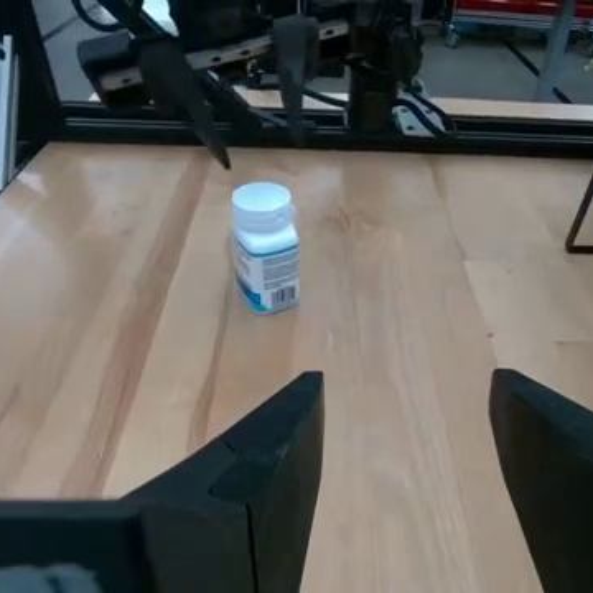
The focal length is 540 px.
The breadth of the vial at x=266, y=246 is about 4 centimeters.
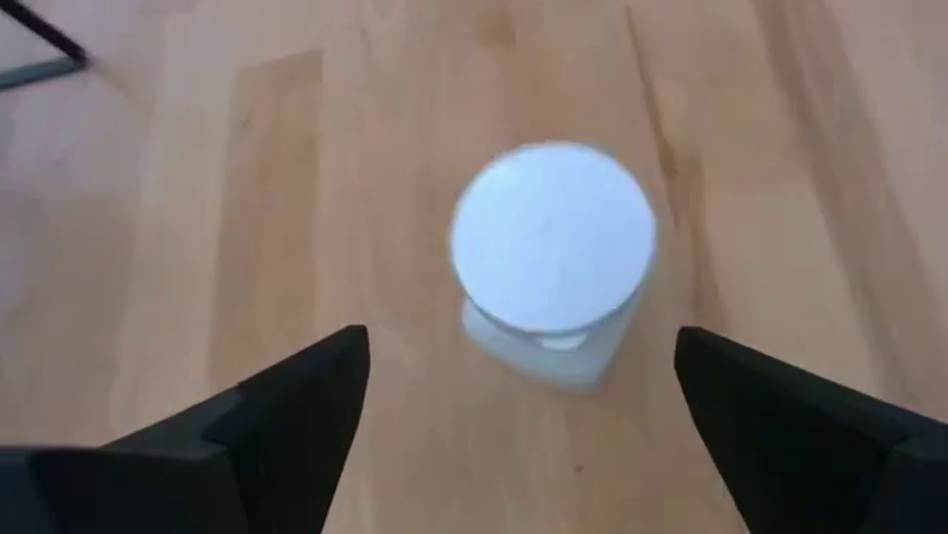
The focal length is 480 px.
The breadth of the round cap at x=554, y=217 is about 4 centimeters.
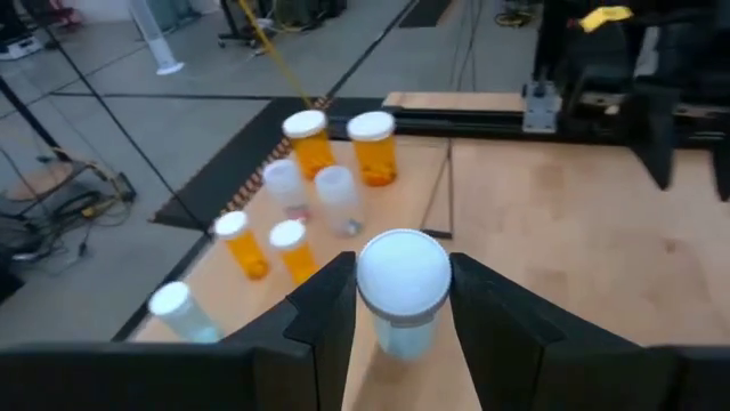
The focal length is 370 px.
The breadth of the white cap at x=371, y=127 is about 5 centimeters.
